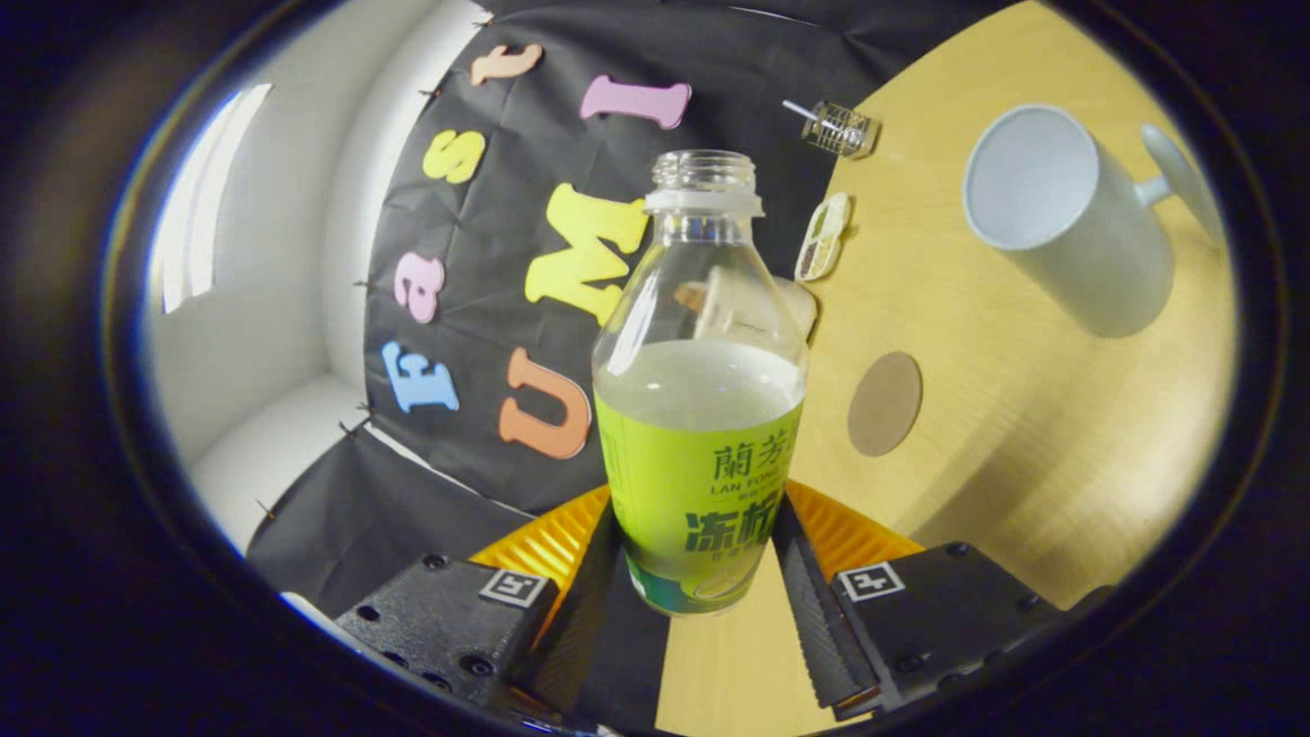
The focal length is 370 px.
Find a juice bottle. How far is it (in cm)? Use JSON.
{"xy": [699, 396], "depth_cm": 7.9}
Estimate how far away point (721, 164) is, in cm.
8.1
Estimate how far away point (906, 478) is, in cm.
23.4
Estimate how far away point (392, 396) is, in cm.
93.8
